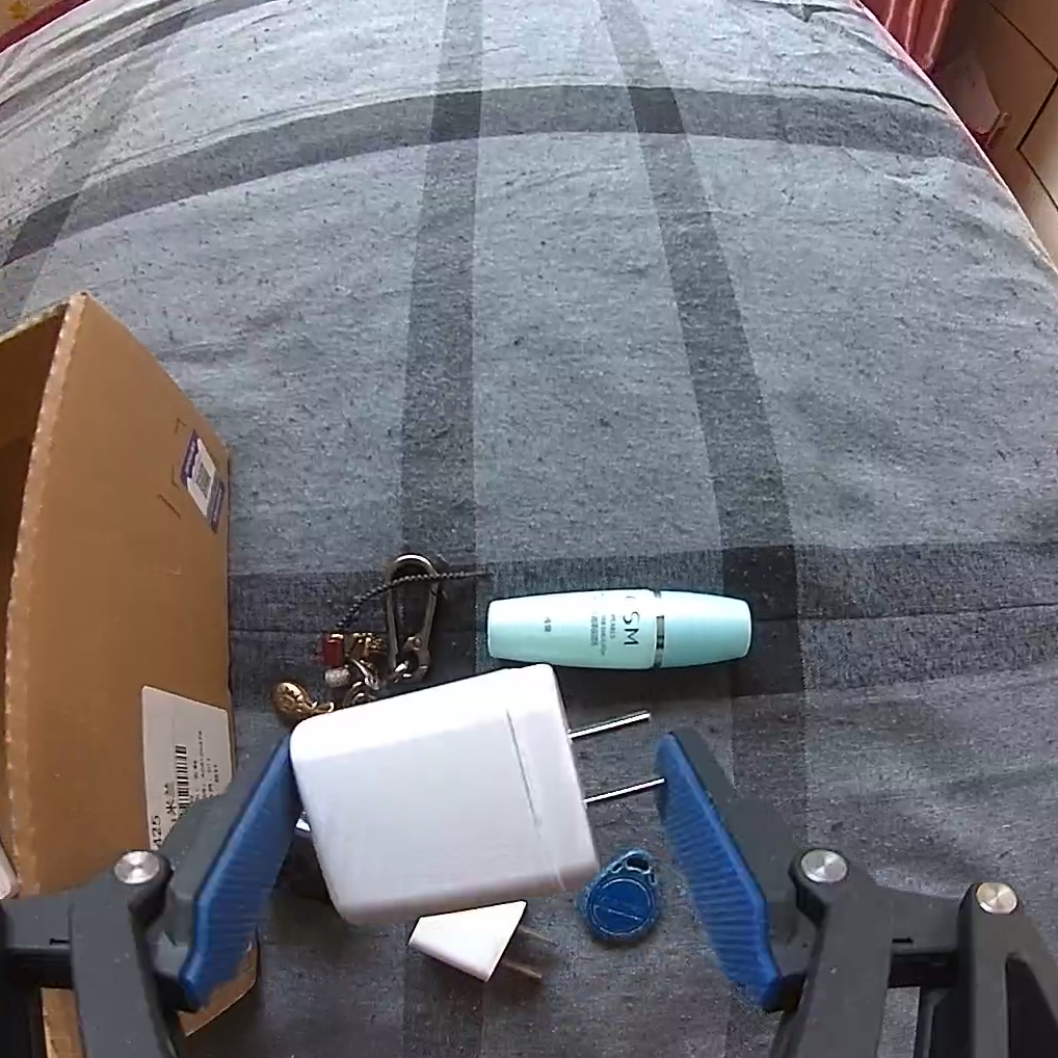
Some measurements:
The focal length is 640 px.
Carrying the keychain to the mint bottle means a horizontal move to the right in the frame.
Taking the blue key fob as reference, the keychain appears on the left side in the photo.
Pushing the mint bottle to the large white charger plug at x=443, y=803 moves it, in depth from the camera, closer
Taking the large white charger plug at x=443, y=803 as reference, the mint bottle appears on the right side in the photo.
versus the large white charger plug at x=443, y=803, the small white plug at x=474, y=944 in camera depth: farther
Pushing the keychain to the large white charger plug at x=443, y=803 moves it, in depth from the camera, closer
